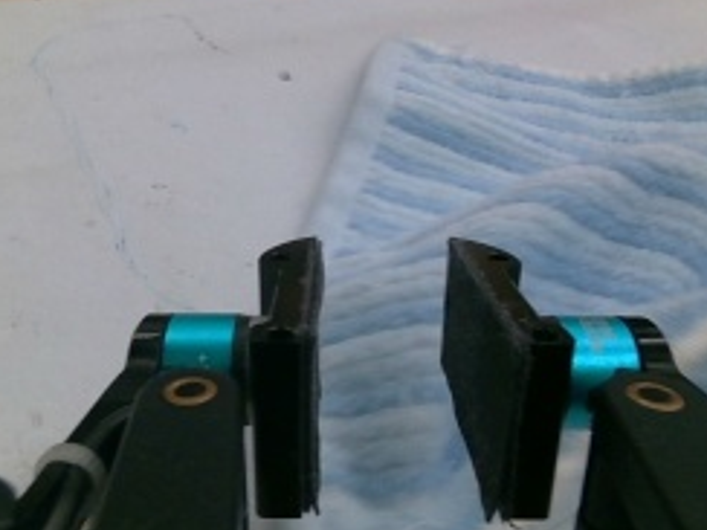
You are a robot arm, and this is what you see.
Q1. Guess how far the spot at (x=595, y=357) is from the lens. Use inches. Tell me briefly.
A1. Somewhere near 3.0 inches.

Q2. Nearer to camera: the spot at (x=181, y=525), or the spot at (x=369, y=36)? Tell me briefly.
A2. Looks like the spot at (x=181, y=525).

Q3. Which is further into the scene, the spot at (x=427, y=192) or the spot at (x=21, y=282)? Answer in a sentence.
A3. My answer is the spot at (x=427, y=192).

